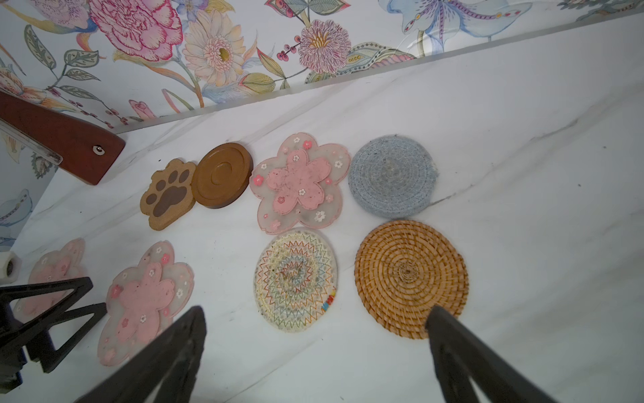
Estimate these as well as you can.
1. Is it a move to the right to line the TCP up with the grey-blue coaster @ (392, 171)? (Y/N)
Y.
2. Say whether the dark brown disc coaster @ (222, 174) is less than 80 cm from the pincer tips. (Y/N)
Y.
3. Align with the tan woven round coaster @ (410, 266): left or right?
Right.
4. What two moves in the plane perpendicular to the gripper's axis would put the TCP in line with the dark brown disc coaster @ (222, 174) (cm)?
14.4 cm to the left; 5.6 cm down.
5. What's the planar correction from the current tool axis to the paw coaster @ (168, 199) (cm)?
24.2 cm to the left; 9.8 cm down.
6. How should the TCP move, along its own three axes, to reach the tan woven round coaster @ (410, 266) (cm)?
10.2 cm to the right; 8.3 cm down; 11.2 cm forward.
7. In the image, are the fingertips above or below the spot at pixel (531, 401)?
Above.
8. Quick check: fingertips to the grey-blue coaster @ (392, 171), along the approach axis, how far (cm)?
19.7 cm.
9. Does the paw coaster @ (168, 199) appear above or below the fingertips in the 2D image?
Above.
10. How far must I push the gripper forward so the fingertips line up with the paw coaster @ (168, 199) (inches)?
10.9 in.
